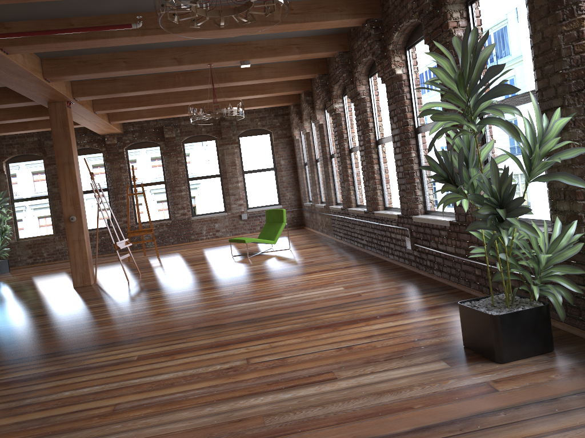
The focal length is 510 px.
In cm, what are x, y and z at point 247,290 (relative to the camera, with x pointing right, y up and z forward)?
(-57, -119, 639)

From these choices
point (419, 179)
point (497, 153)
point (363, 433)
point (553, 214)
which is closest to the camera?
point (363, 433)

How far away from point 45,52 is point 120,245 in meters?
3.34

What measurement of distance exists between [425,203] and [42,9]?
472cm

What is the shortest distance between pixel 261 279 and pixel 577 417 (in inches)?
193

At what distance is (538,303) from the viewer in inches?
129

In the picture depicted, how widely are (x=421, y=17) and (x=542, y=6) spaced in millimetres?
1629

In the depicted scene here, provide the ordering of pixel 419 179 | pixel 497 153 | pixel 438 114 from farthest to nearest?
1. pixel 419 179
2. pixel 497 153
3. pixel 438 114

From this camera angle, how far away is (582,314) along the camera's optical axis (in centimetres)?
340

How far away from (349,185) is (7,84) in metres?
5.48

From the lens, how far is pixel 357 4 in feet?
19.9

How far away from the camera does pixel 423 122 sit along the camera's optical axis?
591 cm

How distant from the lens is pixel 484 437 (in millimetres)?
2332

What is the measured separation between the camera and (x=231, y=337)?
14.5ft

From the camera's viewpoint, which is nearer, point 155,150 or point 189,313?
point 189,313

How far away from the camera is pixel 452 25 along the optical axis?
15.0 feet

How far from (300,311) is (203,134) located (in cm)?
918

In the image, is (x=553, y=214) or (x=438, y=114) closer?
(x=438, y=114)

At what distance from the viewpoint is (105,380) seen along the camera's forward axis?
3737 mm

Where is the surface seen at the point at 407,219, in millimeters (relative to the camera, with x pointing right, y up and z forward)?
(1426, -293, 6271)

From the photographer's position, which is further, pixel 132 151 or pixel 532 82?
pixel 132 151

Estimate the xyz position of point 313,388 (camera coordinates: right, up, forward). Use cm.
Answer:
(13, -119, 312)

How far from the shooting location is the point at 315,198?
11965 millimetres
